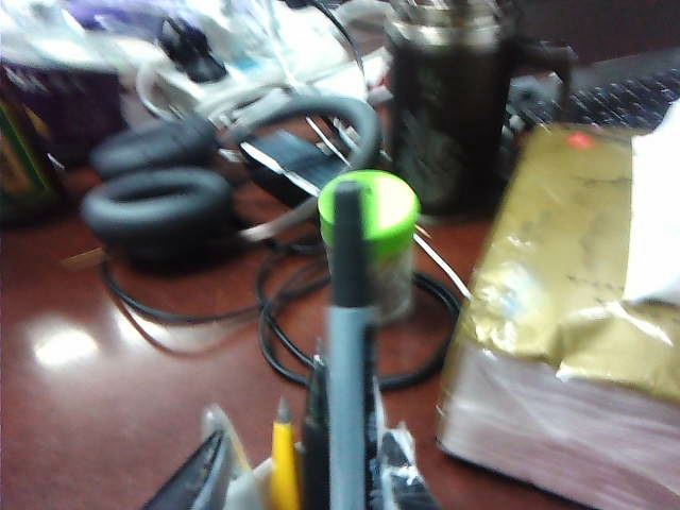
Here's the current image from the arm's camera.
Of the yellow pencil at (282, 457) or the gold packet at (563, 244), which would a right-moving sweep hit last? Answer in JSON. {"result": "the gold packet"}
If the image is rotated 180 degrees, which side of the yellow pencil at (282, 457) does the gold packet at (563, 244) end up on: right or left? Answer in JSON. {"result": "left"}
With one ping from a sonar on the camera, would it pick up the echo off the yellow pencil at (282, 457) before the one off the gold packet at (563, 244)? Answer in JSON. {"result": "yes"}
In OpenGL-style texture coordinates with v = 0 at the bottom of the image, which has the greater v, the yellow pencil at (282, 457) or the gold packet at (563, 244)? Answer in JSON. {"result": "the gold packet"}
If you read the image row by row starting at the bottom edge, which of the gold packet at (563, 244) or the yellow pencil at (282, 457) comes up first? Answer in JSON. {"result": "the yellow pencil"}
